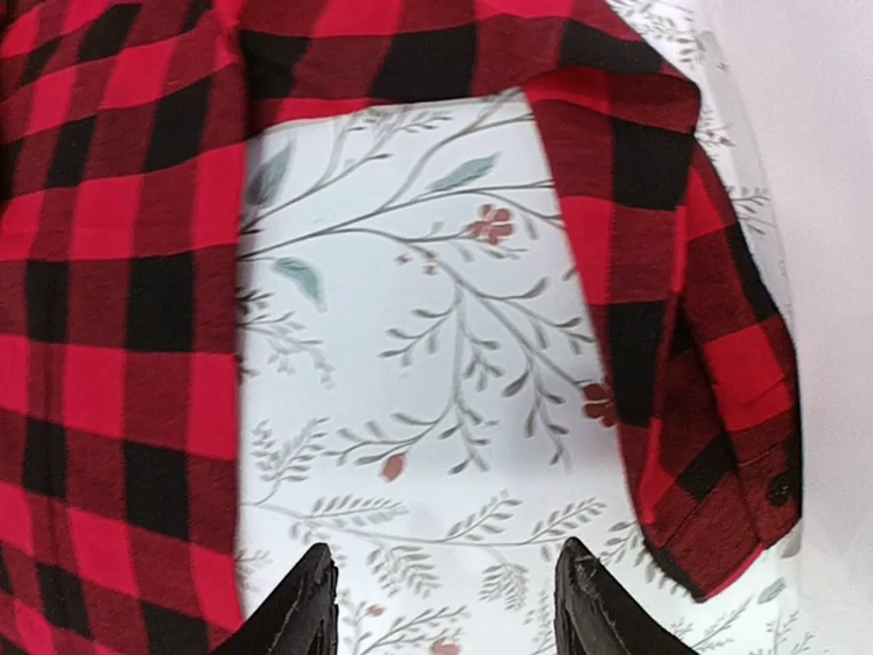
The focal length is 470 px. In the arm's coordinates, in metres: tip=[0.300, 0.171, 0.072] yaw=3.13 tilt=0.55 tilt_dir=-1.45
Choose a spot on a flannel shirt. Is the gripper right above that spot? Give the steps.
Flannel shirt: pixel (134, 98)
Spot straight below the gripper: (458, 491)
Error right in the picture ≈ -0.156 m
Error up in the picture ≈ 0.178 m
Picture right, in the arm's axes = (cos(yaw), sin(yaw)) = (cos(3.13), sin(3.13)) = (-1.000, 0.012)
Picture up, in the arm's axes = (-sin(yaw), cos(yaw)) = (-0.012, -1.000)
Move = error right × picture right + error up × picture up = -0.156 × (-1.000, 0.012) + 0.178 × (-0.012, -1.000) = (0.154, -0.180) m
Goal = tip + move = (0.300, 0.171) + (0.154, -0.180) = (0.454, -0.009) m
Distance to move = √(0.154² + (-0.180)²) = 0.237 m
Lined up (within 0.02 m)? 0.237 ≥ 0.02, so no
